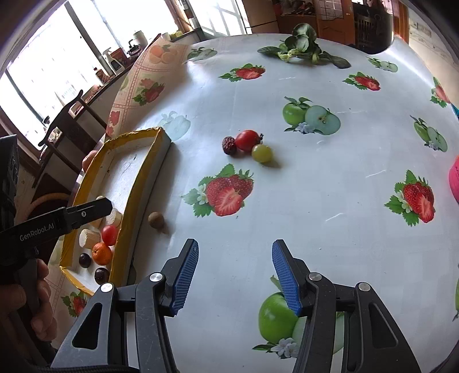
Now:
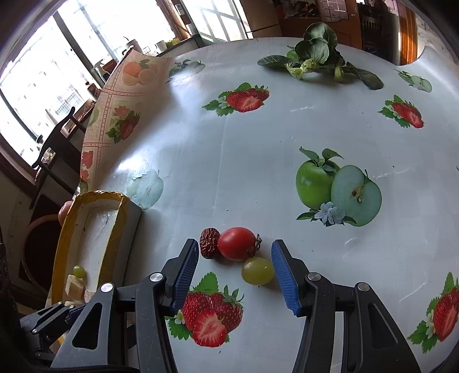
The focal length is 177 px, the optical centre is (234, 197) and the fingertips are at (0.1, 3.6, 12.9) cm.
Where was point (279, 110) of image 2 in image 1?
[271, 79]
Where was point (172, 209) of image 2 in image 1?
[198, 136]
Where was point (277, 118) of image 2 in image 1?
[270, 82]
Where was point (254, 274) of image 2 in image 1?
[259, 153]
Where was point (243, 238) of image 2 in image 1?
[251, 134]
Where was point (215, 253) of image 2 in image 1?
[232, 149]
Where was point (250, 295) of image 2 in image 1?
[257, 172]
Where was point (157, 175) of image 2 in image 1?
[184, 118]
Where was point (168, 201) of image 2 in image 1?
[195, 132]
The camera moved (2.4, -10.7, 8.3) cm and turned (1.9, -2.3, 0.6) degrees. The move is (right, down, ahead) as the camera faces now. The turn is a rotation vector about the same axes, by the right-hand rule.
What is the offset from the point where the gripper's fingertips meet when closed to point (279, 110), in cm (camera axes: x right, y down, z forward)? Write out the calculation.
Match in image 1: (271, 79)
Lens distortion: too large to triangulate
Estimated depth ≈ 19.7 cm
Right of the camera ≈ 5.6 cm
Down from the camera ≈ -10.8 cm
From the fingertips = (right, down, depth) - fingertips = (5.6, -10.8, 19.7) - (0.1, 3.6, 12.9) = (5.5, -14.4, 6.8) cm
Would the fingertips close on that exact spot? no
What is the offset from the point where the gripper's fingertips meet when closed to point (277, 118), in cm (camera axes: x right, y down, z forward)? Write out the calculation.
Match in image 1: (270, 82)
Lens distortion: too large to triangulate
Estimated depth ≈ 19.3 cm
Right of the camera ≈ 5.2 cm
Down from the camera ≈ -9.5 cm
From the fingertips = (right, down, depth) - fingertips = (5.2, -9.5, 19.3) - (0.1, 3.6, 12.9) = (5.1, -13.1, 6.4) cm
Would the fingertips close on that exact spot? no
